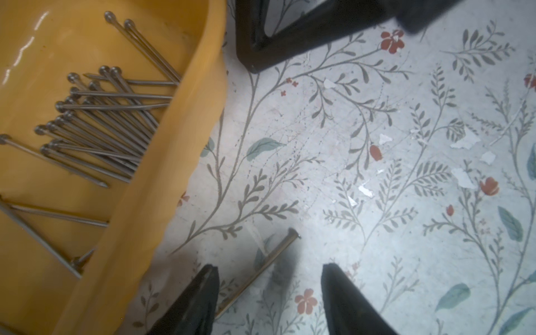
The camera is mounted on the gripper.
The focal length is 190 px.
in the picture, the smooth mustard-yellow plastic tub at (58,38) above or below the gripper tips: above
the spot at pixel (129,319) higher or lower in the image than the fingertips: lower
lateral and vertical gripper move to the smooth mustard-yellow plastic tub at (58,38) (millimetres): 143 left, 104 up
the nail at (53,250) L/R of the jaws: left
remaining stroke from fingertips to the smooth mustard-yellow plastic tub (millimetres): 90
